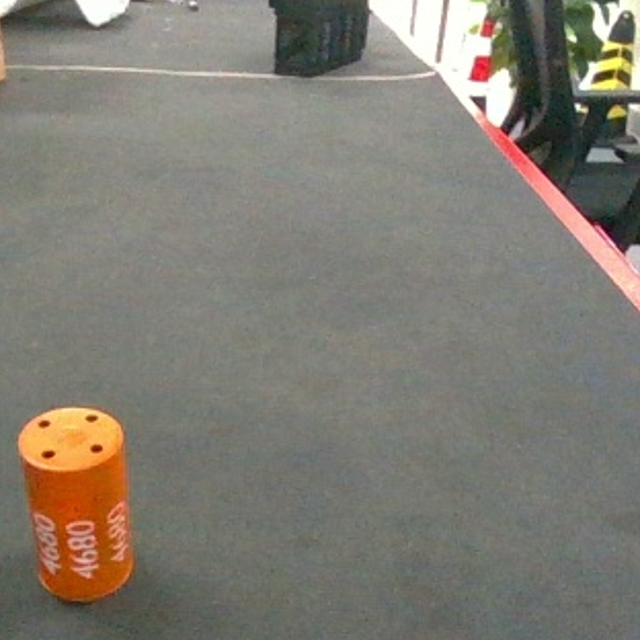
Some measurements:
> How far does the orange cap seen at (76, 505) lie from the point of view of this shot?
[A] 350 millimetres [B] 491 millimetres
[A] 350 millimetres
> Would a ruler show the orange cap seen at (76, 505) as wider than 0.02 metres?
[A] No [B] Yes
[B] Yes
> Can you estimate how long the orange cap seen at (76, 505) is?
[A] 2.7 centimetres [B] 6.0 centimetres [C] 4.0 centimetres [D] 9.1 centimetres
[D] 9.1 centimetres
